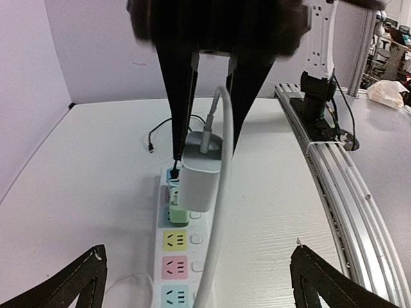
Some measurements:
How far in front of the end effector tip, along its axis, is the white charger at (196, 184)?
5.3 cm.

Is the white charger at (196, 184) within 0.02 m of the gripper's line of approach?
Yes.

